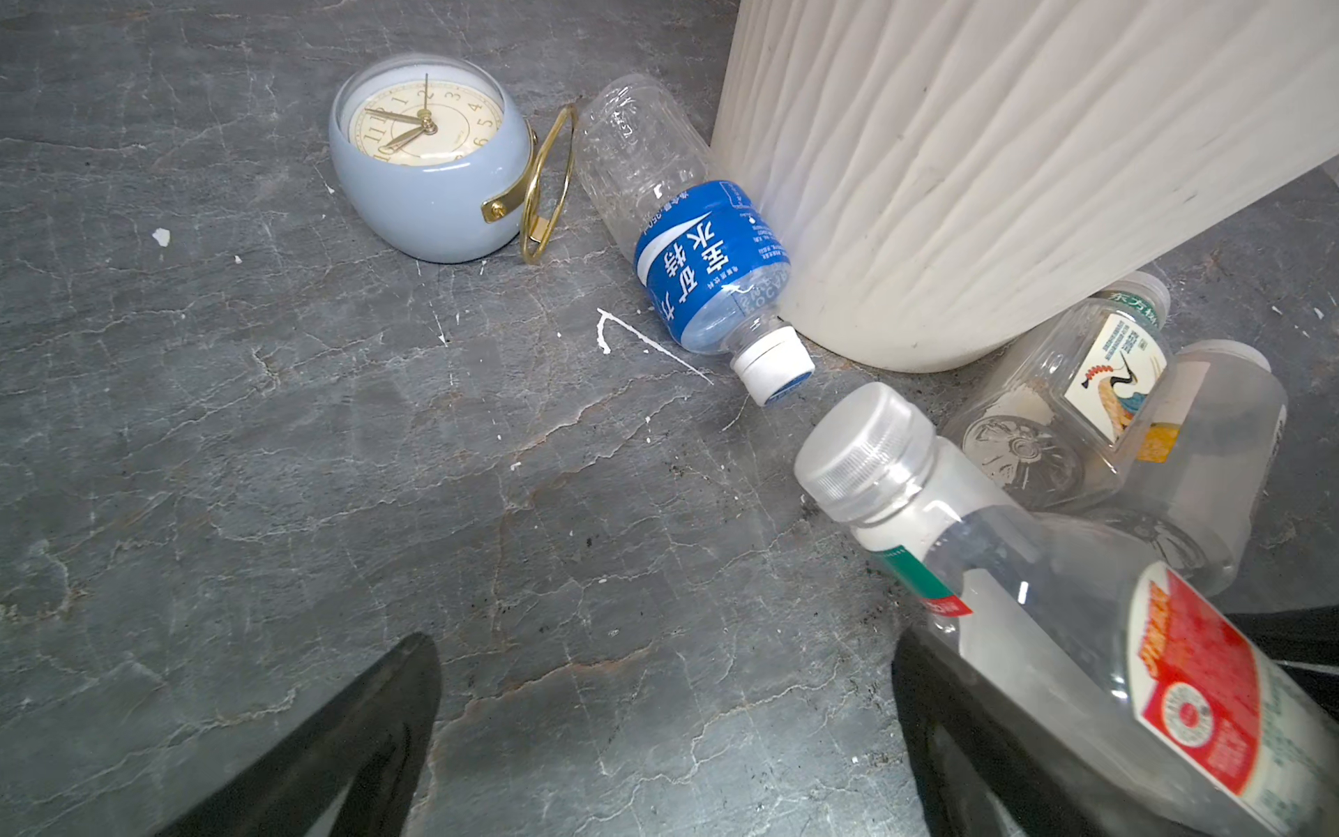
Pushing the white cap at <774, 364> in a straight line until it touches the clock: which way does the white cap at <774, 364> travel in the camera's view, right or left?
Left
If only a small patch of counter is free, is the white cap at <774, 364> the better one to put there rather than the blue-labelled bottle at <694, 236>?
Yes
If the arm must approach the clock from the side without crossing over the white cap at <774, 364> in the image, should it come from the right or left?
Left
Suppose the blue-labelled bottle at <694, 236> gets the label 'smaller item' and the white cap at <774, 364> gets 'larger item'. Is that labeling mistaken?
Yes
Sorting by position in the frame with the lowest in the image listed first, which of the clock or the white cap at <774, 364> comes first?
The white cap
